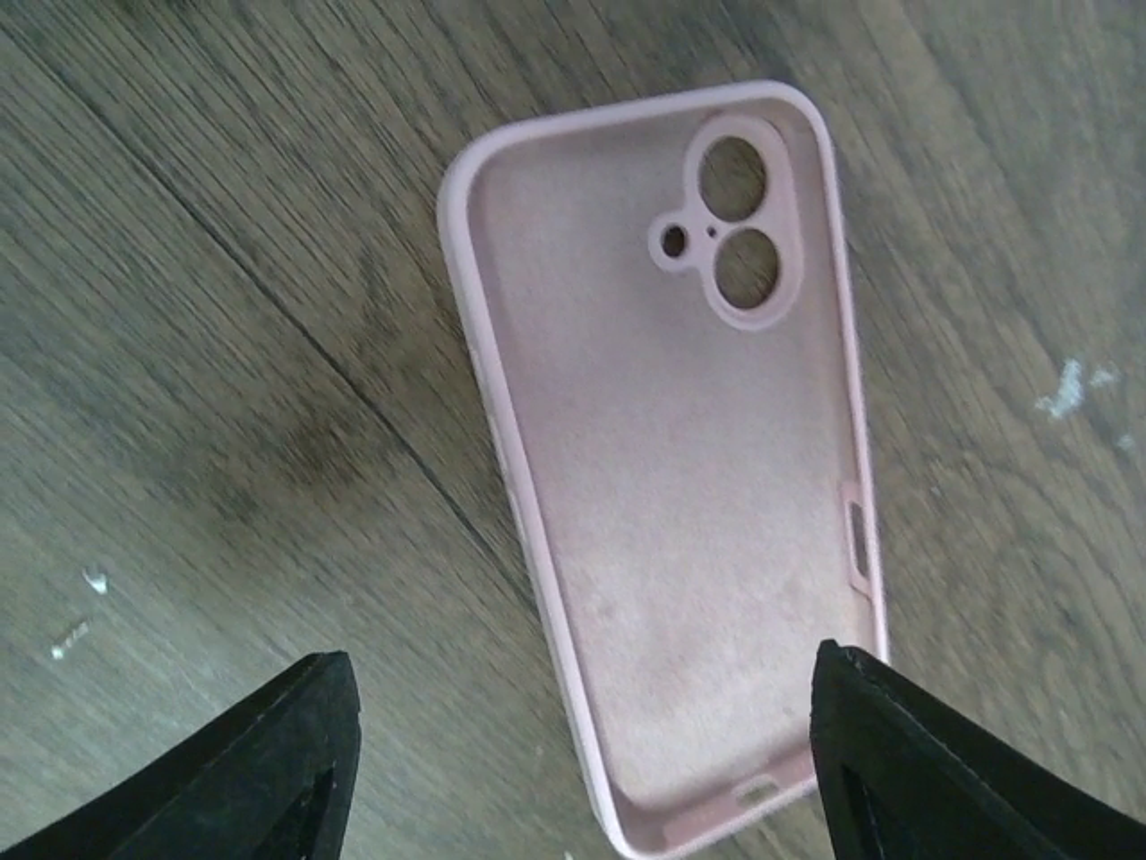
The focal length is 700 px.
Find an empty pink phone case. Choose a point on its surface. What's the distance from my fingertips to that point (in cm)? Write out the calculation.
Where the fingertips would meet: pixel (584, 692), depth ≈ 9.5 cm
Empty pink phone case: pixel (690, 466), depth ≈ 14.7 cm
Ahead = object depth − fingertip depth = 14.7 − 9.5 = 5.2 cm
Right of the fingertips ≈ 2.2 cm
Down from the fingertips ≈ -2.8 cm
Distance = √(ahead² + right² + down²) = √(5.2² + 2.2² + (-2.8)²) = 6.3 cm
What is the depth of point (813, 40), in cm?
14.1
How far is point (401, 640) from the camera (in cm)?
13.3
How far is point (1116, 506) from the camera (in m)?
0.21
